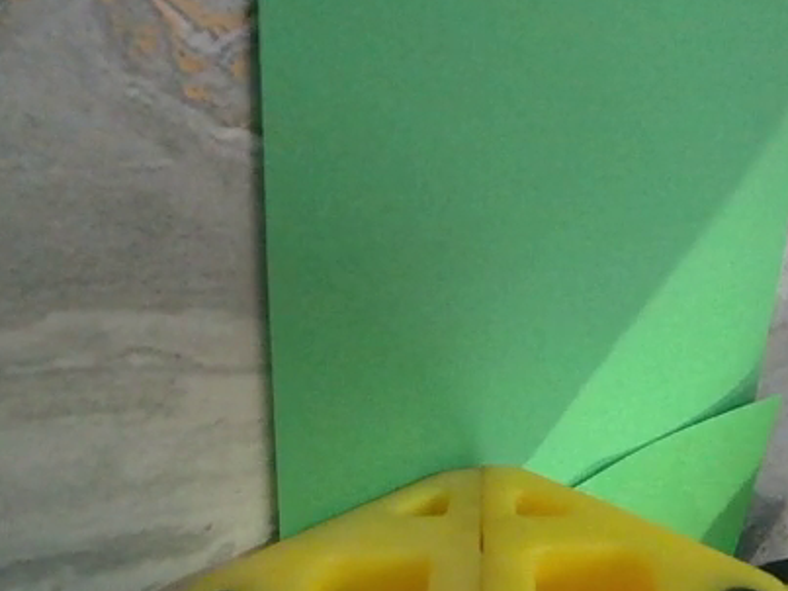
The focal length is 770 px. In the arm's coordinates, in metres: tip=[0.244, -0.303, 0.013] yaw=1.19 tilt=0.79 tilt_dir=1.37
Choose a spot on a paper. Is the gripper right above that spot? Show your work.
Paper: at (550, 104)
Where the gripper would land: (466, 505)
Offset right in the picture ≈ 0.012 m
Offset up in the picture ≈ 0.048 m
Picture right, in the arm's axes = (cos(yaw), sin(yaw)) = (cos(1.19), sin(1.19)) = (0.372, 0.928)
Picture up, in the arm's axes = (-sin(yaw), cos(yaw)) = (-0.928, 0.372)
Move = offset right * picture right + offset up * picture up = 0.012 * (0.372, 0.928) + 0.048 * (-0.928, 0.372) = (-0.040, 0.029) m
Goal = tip + move = (0.244, -0.303) + (-0.040, 0.029) = (0.204, -0.274) m
Distance to move = sqrt((-0.040)^2 + 0.029^2) = 0.049 m
Lined up (within 0.02 m)? 0.049 >= 0.02, so no
